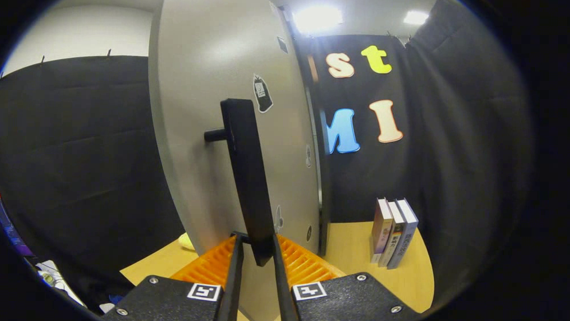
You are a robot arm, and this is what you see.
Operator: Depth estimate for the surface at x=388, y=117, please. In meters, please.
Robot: Roughly 0.905m.
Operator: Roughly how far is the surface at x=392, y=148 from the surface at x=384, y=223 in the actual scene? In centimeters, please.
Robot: Somewhere around 66.4cm.
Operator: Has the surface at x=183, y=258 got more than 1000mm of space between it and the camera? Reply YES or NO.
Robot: NO.
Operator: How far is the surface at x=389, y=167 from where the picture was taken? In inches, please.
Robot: Somewhere near 36.9in.
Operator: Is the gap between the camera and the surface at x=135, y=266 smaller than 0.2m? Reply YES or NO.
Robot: NO.
